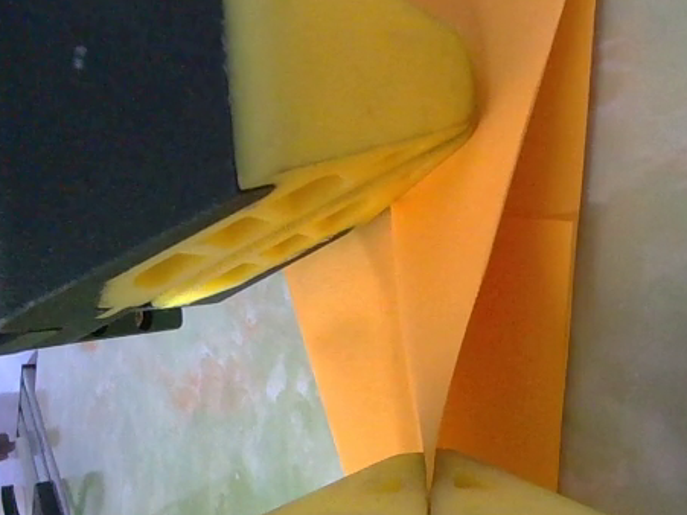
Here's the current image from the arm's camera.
1. If you want to line up with the paper at (x=504, y=111), is it a left or a right move? Reply in plain English.
Easy: right.
2. How far ahead along the tool axis is the paper at (x=504, y=111) from the TCP in cm? Reply in plain English.
Roughly 2.2 cm ahead of the tips.
3. From the hand camera, give the paper at (x=504, y=111)'s vertical offset from the gripper centerline. Measure in cm. Reply in plain English.
Jog 5.3 cm up.
